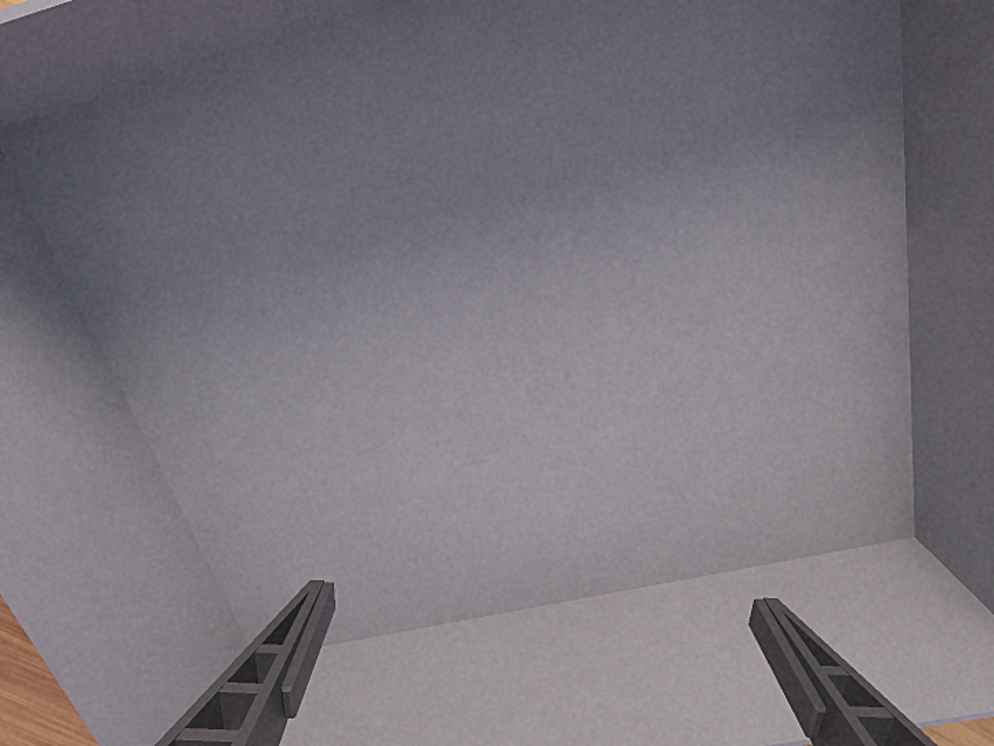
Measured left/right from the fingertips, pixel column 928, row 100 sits 129 mm to the right.
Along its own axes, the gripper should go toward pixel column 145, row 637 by 146 mm to the left and 105 mm down.
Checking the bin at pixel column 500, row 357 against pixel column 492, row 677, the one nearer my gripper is the bin.
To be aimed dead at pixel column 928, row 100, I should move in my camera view up.
